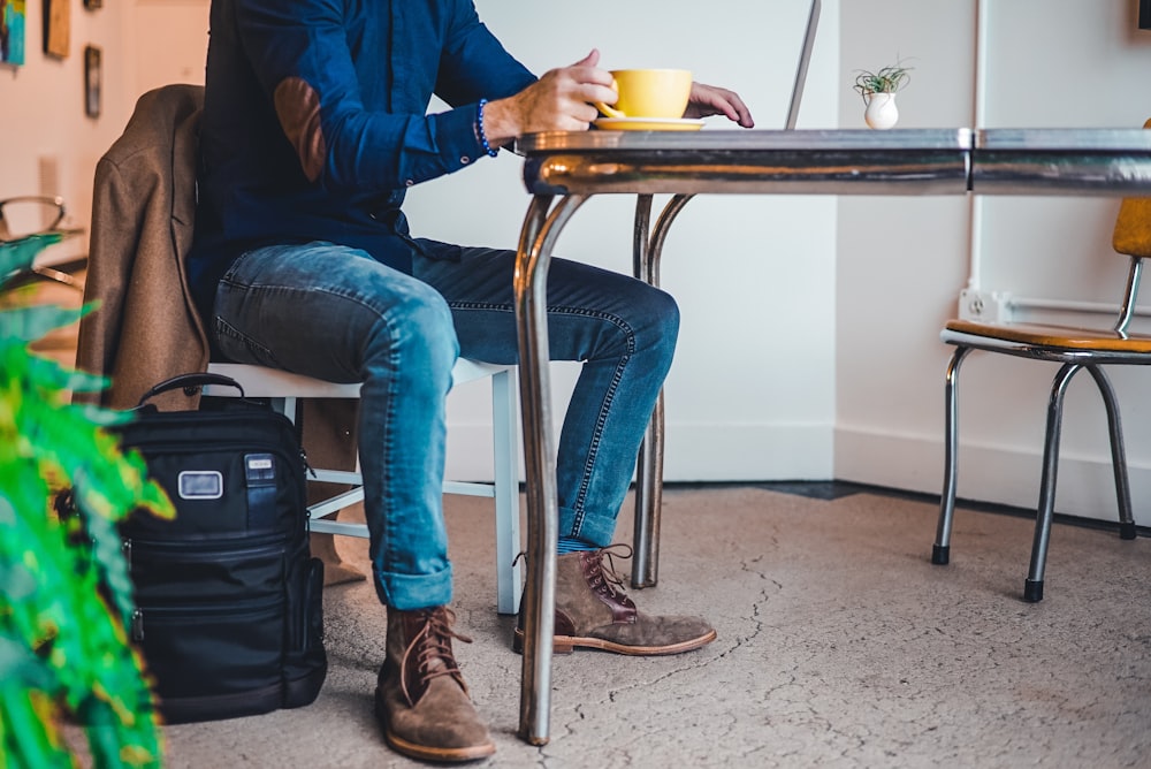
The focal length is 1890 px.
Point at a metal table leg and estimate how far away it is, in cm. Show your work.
Location: (538, 457)
Opposite edges: (538, 195), (538, 743)
Apparent size = 743 - 195 = 548 px
True size ≈ 70.7 cm
Distance = focal length · true size / apparent size = 1890 · 70.7 / 548 = 243.8 cm
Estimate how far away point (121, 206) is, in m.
2.776
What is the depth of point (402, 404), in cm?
248.3
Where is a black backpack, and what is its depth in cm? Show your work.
Location: (225, 561)
Opposite edges: (204, 374), (242, 713)
Apparent size = √((242 - 204)² + (713 - 374)²) = 341 px
True size ≈ 45.6 cm
Distance = focal length · true size / apparent size = 1890 · 45.6 / 341 = 252.7 cm
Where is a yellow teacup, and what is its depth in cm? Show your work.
Location: (649, 93)
Opposite edges: (595, 104), (691, 88)
Apparent size = √((691 - 595)² + (104 - 88)²) = 97 px
True size ≈ 12.3 cm
Distance = focal length · true size / apparent size = 1890 · 12.3 / 97 = 239.7 cm
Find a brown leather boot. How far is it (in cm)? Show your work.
Location: (611, 611)
Opposite edges: (556, 591), (706, 644)
Apparent size = √((706 - 556)² + (644 - 591)²) = 159 px
True size ≈ 24.0 cm
Distance = focal length · true size / apparent size = 1890 · 24.0 / 159 = 285.3 cm
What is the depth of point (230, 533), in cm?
252.4
